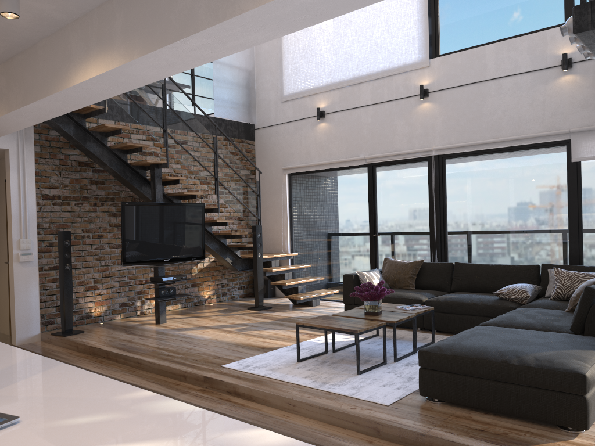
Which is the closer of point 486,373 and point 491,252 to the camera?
point 486,373

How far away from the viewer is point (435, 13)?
671 cm

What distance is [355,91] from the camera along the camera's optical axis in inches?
295

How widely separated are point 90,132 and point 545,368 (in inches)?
211

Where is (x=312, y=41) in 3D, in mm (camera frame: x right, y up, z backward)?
(238, 2933, -7974)

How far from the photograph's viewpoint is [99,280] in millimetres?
6687

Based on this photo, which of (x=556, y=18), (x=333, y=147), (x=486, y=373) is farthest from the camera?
(x=333, y=147)

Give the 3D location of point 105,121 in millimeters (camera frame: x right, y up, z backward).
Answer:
(-2532, 1441, -6793)

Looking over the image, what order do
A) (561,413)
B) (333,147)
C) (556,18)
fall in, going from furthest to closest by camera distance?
(333,147) > (556,18) > (561,413)

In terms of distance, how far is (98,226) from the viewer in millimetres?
6694

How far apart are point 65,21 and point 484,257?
516 cm

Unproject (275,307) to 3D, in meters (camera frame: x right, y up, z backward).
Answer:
(-0.33, -1.12, -7.51)

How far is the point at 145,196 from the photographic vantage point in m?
6.64

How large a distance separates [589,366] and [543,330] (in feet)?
3.23

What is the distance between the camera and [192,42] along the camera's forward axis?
287 cm

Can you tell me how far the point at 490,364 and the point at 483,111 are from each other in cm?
408

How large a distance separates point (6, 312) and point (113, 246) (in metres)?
1.85

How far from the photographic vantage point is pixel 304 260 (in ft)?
27.2

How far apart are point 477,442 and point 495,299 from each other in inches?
107

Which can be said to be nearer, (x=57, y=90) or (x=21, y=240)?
(x=57, y=90)

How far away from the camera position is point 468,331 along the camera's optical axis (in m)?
3.81

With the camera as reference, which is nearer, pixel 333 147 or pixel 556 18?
pixel 556 18

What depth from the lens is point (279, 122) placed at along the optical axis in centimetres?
850
